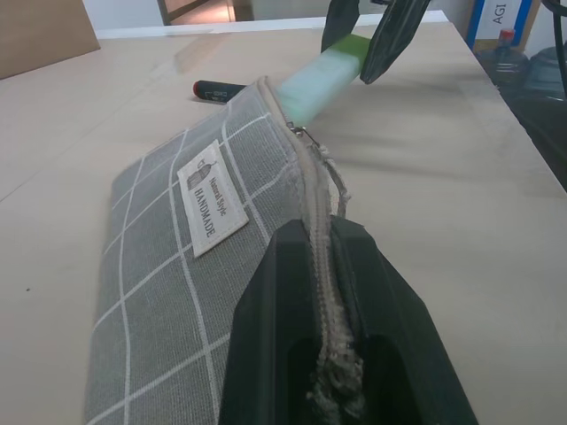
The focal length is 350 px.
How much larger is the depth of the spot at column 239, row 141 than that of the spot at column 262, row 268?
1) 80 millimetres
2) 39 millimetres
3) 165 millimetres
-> 1) 80 millimetres
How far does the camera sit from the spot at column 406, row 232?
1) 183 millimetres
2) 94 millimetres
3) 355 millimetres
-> 1) 183 millimetres
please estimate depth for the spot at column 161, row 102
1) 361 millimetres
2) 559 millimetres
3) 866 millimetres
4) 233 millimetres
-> 1) 361 millimetres
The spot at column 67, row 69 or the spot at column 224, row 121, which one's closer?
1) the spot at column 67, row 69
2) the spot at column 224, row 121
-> 2) the spot at column 224, row 121
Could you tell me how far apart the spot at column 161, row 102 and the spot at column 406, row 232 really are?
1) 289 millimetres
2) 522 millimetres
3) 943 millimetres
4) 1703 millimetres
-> 1) 289 millimetres
